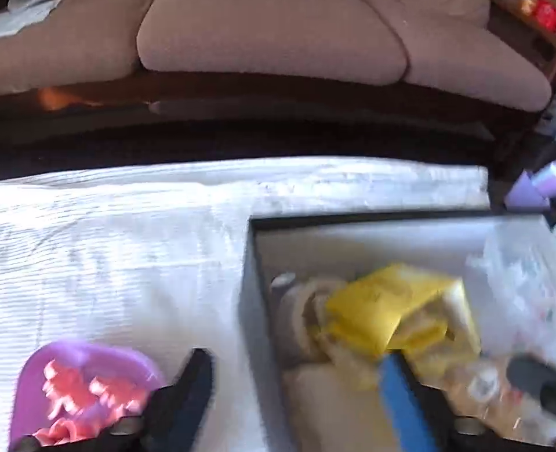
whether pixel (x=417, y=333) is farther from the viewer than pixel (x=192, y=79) No
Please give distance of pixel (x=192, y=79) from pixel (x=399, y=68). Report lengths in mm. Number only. 492
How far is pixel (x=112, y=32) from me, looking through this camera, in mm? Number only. 654
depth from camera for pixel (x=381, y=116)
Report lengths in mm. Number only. 932
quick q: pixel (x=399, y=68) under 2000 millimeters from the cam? Yes
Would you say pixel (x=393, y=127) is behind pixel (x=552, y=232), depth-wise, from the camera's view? Yes
